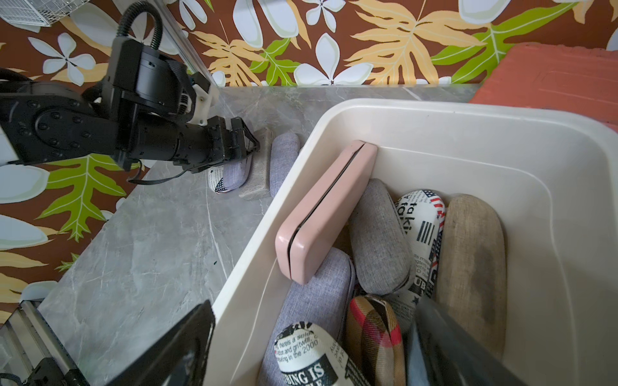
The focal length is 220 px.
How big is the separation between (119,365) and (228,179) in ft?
1.095

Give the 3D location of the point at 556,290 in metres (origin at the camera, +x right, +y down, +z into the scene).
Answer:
(0.172, 0.063, 0.149)

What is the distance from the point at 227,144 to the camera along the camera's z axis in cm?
36.7

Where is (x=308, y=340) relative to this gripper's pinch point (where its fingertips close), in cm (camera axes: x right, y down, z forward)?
(0.0, 4.4, 5.3)

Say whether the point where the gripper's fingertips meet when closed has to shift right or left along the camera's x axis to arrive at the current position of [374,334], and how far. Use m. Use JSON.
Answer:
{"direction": "right", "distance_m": 0.051}

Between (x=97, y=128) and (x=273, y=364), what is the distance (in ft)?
0.927

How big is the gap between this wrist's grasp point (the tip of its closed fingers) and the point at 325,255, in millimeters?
121

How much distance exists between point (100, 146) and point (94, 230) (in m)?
0.529

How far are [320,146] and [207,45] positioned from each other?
0.664 m

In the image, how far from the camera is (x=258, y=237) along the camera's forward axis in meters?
0.189

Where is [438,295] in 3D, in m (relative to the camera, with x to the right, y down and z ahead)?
(0.126, 0.093, 0.208)

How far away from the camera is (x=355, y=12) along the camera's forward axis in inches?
17.38

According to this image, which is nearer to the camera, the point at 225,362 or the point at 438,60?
the point at 225,362

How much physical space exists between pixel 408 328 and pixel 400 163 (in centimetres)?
16.4

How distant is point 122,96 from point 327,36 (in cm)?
43.6

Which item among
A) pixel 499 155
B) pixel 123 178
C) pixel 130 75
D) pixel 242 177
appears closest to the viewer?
pixel 499 155

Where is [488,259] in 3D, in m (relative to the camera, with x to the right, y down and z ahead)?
(0.176, 0.061, 0.210)

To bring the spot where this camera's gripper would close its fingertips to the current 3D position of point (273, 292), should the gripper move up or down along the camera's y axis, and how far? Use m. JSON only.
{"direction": "down", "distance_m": 0.040}

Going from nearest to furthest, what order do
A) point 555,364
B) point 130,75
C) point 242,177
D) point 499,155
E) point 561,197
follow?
point 555,364 → point 561,197 → point 499,155 → point 130,75 → point 242,177

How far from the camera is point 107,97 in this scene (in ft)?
0.774

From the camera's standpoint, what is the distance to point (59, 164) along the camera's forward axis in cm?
50.8

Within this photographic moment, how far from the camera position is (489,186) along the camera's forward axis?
0.748 ft

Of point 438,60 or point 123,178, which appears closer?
point 438,60

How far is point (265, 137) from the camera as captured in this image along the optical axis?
479mm

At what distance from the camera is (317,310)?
0.208 meters

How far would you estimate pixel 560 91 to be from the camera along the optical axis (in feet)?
0.993
